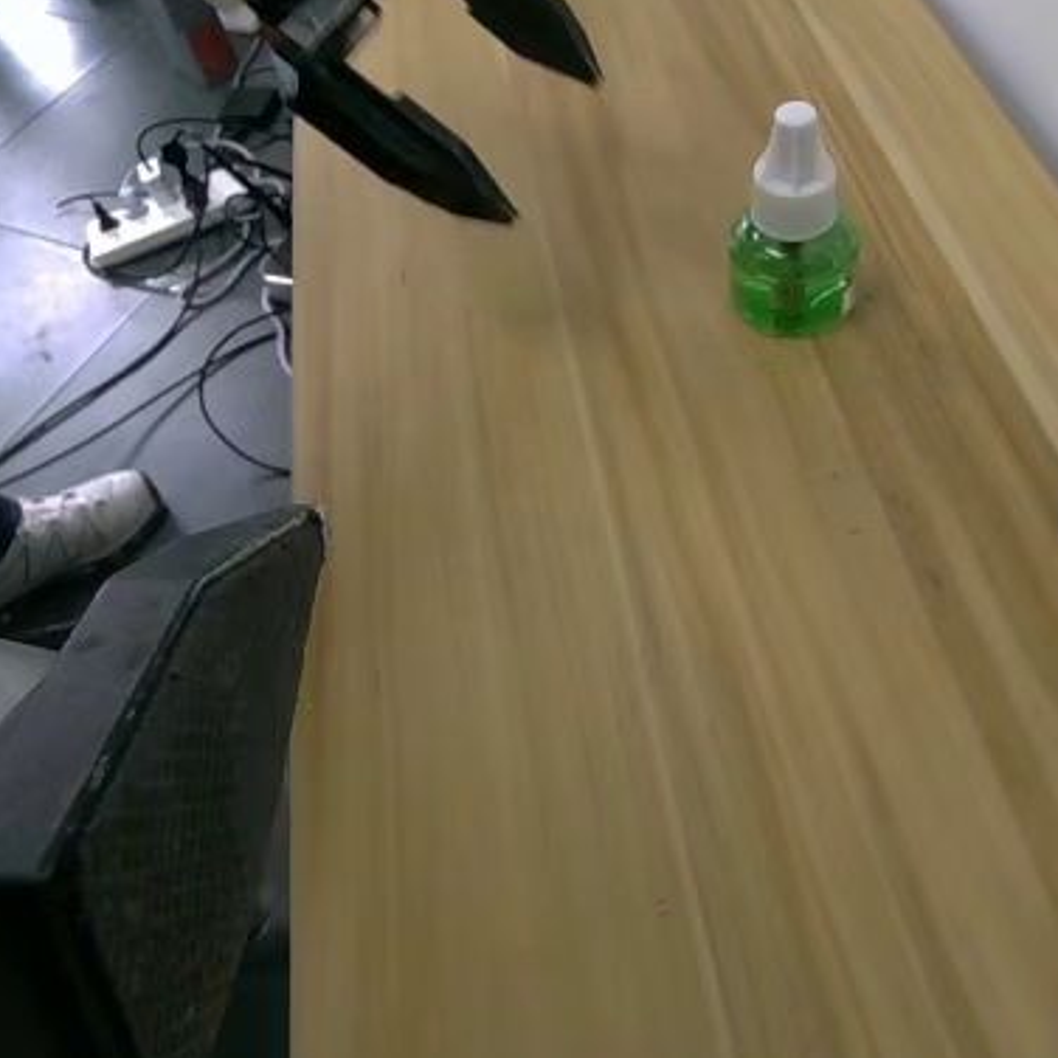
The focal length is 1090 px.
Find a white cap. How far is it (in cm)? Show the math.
Location: (792, 181)
Endpoints: (794, 102), (794, 240)
Size in pixels = 240 − 102 = 138 px
Physical size ≈ 4.4 cm
Distance = focal length × physical size ÷ size in pixels = 1090 × 4.4 ÷ 138 = 34.8 cm
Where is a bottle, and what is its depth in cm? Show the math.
Location: (792, 251)
Endpoints: (784, 333), (811, 106)
Size in pixels = √((811 − 784)² + (333 − 106)²) = 229 px
Physical size ≈ 7.4 cm
Distance = focal length × physical size ÷ size in pixels = 1090 × 7.4 ÷ 229 = 35.2 cm
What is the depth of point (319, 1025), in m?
0.250
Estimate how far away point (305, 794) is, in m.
0.284
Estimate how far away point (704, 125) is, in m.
0.449
